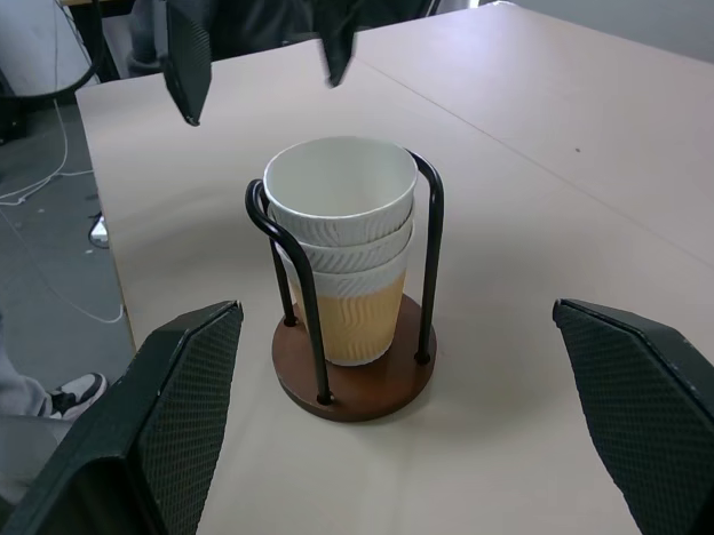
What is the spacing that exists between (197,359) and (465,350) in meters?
0.238

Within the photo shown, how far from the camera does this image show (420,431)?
0.252m

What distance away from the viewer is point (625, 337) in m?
0.078

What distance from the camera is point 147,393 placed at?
6.3 cm

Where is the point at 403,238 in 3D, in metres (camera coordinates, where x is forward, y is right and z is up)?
(0.216, 0.022, 0.014)

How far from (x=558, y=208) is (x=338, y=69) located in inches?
11.49

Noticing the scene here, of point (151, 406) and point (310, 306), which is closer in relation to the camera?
point (151, 406)

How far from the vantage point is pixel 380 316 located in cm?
24.5

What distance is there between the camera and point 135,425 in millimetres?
58

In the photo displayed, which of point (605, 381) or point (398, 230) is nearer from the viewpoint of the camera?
point (605, 381)

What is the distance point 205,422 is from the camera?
0.078 metres

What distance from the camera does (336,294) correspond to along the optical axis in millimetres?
221

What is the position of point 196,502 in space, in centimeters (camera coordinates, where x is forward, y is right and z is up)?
(7.2, -2.6, -3.8)

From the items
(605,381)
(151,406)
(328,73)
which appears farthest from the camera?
(328,73)

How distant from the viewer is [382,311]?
243 millimetres

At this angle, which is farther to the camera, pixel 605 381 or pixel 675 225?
pixel 675 225

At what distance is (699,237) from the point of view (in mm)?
370

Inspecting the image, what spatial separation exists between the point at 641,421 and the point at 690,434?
0.035 ft

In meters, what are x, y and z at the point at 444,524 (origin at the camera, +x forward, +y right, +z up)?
(0.217, 0.042, -0.124)

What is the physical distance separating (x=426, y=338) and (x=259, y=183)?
0.418 ft

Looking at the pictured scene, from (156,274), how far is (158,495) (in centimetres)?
32.0

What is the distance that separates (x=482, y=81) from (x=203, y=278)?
0.480 metres

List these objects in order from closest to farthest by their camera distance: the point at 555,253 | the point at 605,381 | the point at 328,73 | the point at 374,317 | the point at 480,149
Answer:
the point at 605,381
the point at 328,73
the point at 374,317
the point at 555,253
the point at 480,149
